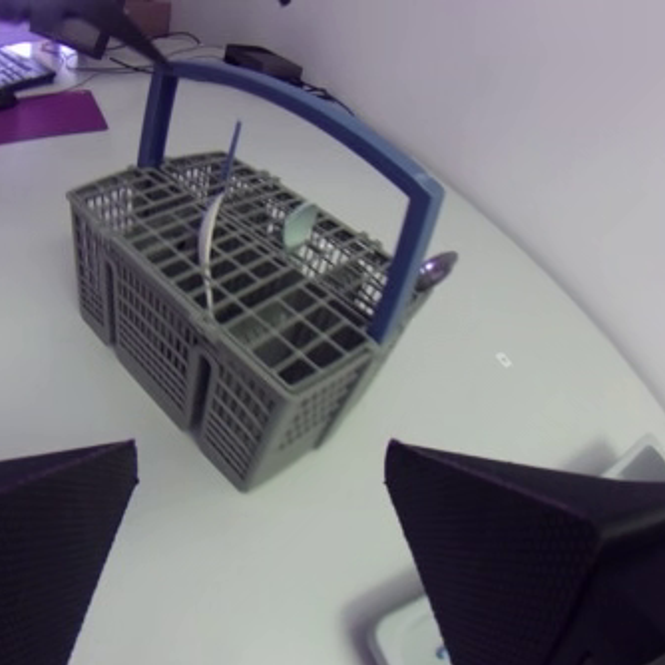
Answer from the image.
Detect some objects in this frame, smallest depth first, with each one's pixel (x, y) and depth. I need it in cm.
gray cutlery basket: [261, 377]; 20.5 cm
light green plastic utensil: [297, 227]; 27.7 cm

